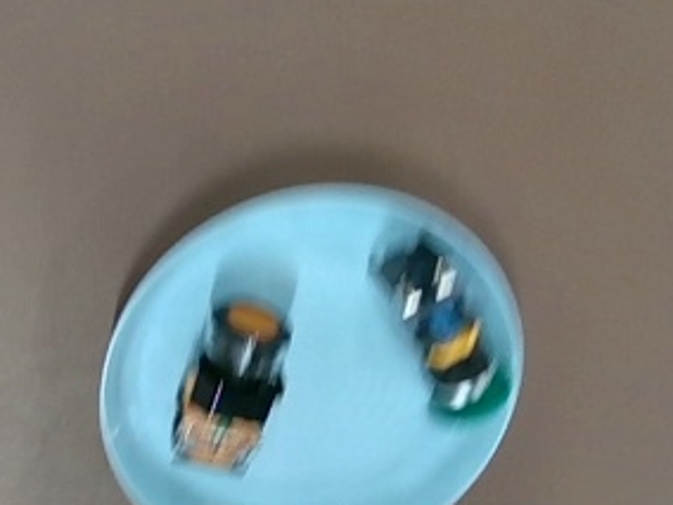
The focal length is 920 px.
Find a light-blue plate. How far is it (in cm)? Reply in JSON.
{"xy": [359, 465], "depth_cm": 43.2}
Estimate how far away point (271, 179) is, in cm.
37.4
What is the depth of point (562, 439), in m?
0.450
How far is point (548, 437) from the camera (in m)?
0.448
